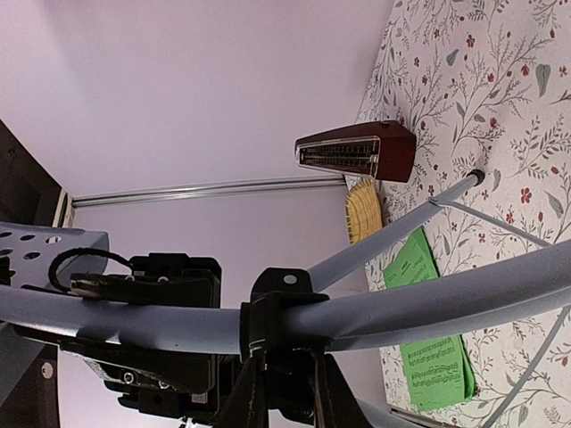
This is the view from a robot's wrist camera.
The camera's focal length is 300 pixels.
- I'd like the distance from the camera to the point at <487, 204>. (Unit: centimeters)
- About 31.3 cm.
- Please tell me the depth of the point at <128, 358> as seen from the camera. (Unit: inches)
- It's about 3.9 in away.
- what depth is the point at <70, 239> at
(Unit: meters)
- Around 0.267 m.
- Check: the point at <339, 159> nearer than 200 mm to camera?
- No.
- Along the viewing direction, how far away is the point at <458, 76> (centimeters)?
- 33.3 cm, roughly.
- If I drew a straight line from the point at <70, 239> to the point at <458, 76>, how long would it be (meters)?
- I'd say 0.509 m.
